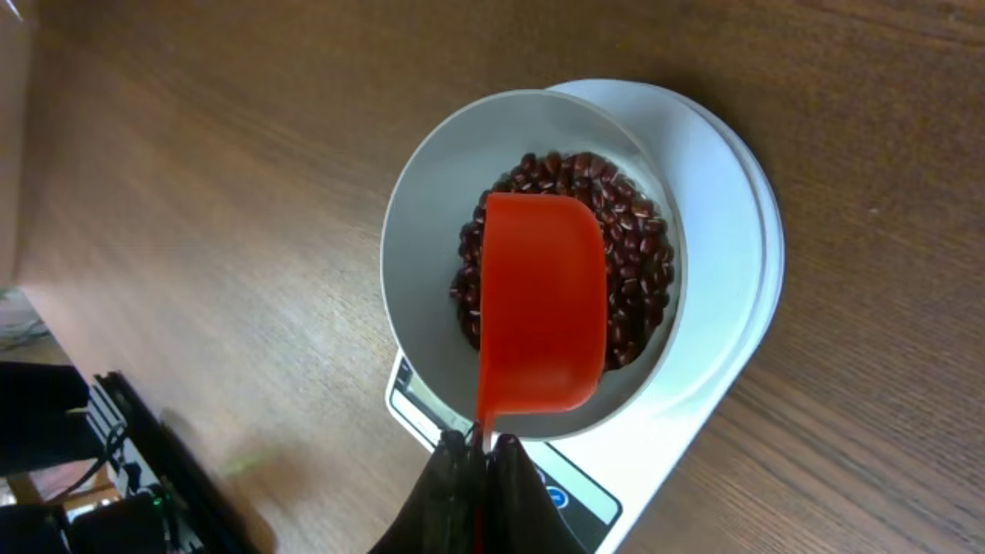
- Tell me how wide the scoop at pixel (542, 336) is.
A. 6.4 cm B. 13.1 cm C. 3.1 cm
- C
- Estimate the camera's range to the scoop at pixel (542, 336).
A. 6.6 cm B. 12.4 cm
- B
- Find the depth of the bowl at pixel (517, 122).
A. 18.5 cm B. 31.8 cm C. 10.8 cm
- A
